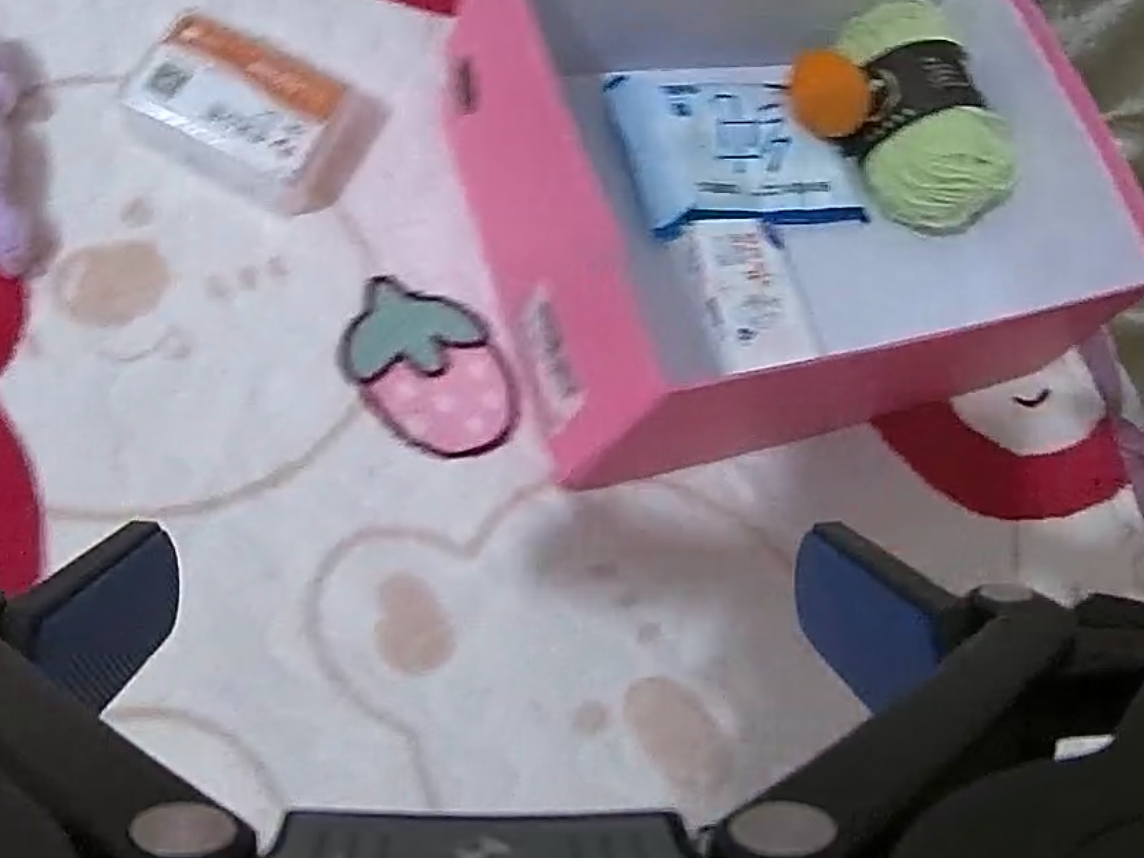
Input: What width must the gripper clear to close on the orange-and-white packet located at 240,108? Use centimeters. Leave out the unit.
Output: 6.2
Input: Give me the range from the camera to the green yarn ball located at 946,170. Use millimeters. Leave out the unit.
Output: 448
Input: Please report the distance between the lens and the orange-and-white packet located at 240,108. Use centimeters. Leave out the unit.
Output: 40.3
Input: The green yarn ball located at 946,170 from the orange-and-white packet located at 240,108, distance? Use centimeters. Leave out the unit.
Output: 32.2
